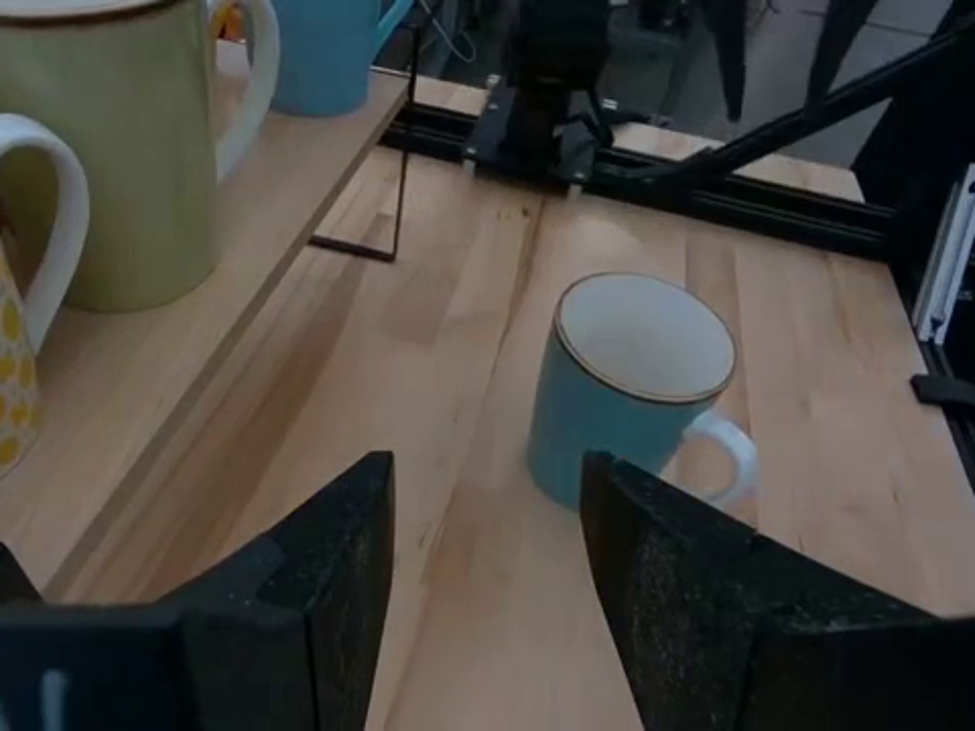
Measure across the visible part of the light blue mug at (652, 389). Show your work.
True size ≈ 9.7 cm
Endpoints: (536, 391), (725, 388)
Size in the image = sqrt((725 - 536)^2 + (391 - 388)^2) = 189 px
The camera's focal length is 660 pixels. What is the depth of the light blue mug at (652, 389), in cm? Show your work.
Distance from the camera = focal length * true size / size in the image = 660 * 9.7 / 189 = 33.9 cm
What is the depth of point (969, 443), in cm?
47.8
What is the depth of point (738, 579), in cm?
6.4
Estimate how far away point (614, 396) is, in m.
0.323
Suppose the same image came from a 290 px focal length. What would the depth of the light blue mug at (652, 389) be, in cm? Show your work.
Distance from the camera = focal length * true size / size in the image = 290 * 9.7 / 189 = 14.9 cm
